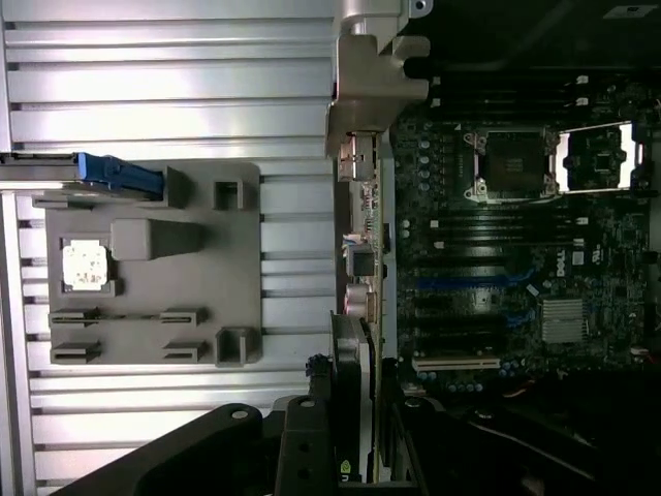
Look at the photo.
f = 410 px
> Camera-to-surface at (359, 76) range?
11.3 centimetres.
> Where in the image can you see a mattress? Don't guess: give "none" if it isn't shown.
none
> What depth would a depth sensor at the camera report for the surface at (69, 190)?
28.1 centimetres.
